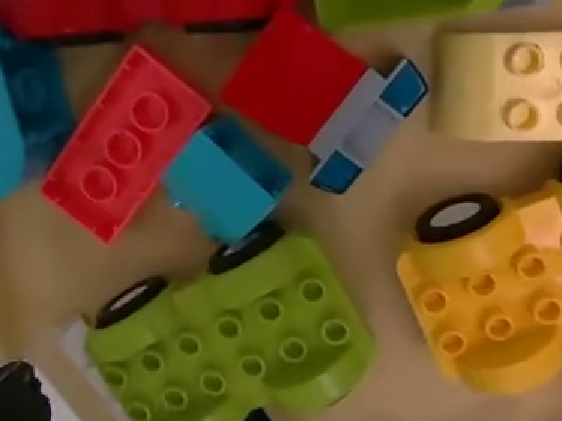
Prompt: Which way would a fan aimed from the pale yellow block at x=522, y=87 at the red brick at x=126, y=143 push the air, right or left as seen by the camera?
Response: left

Prompt: To stop the pale yellow block at x=522, y=87 from being pushed sideways into the red brick at x=126, y=143, which side of the pale yellow block at x=522, y=87 should a stopper go on, left or right, as the camera sees it?
Response: left

